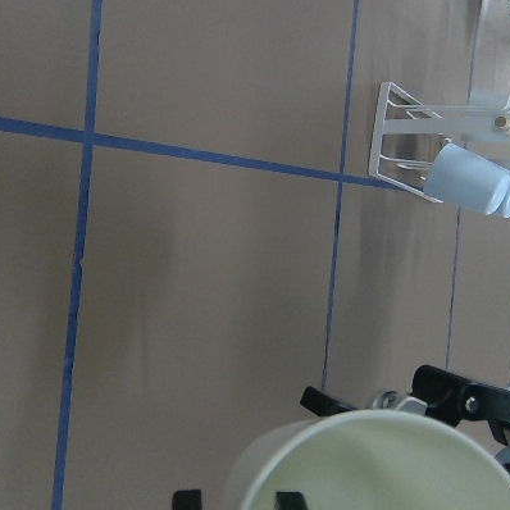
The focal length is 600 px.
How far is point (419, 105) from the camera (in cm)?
90.7
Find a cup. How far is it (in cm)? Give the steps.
Location: (461, 177)
Endpoints: (457, 204), (479, 156)
Apparent span = √((479 - 457)² + (204 - 156)²) = 53 px
Physical span ≈ 6.9 cm
Depth = focal length · physical span / apparent span = 600 · 6.9 / 53 = 78.1 cm
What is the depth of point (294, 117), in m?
0.691
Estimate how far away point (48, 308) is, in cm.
47.5
